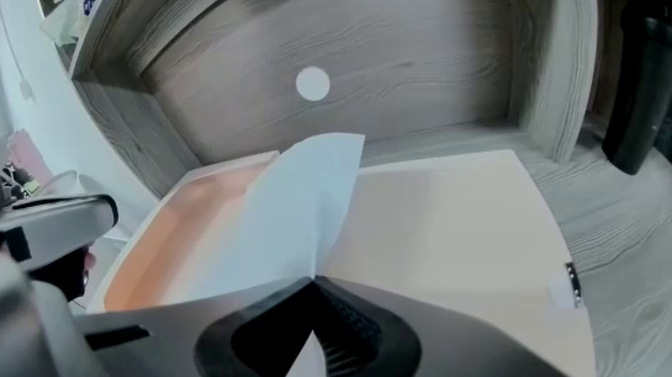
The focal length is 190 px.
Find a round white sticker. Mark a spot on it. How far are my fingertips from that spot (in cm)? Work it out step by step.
Where the fingertips would meet: pixel (306, 275), depth ≈ 10.7 cm
Round white sticker: pixel (312, 84), depth ≈ 24.9 cm
Ahead = object depth - fingertip depth = 24.9 - 10.7 = 14.2 cm
Right of the fingertips ≈ -0.1 cm
Down from the fingertips ≈ -20.3 cm
Straight-line distance = √(ahead² + right² + down²) = √(14.2² + (-0.1)² + (-20.3)²) = 24.8 cm
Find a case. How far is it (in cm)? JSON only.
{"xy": [454, 234], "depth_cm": 14.0}
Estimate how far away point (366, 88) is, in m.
0.242
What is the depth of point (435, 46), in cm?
18.3
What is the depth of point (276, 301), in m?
0.075
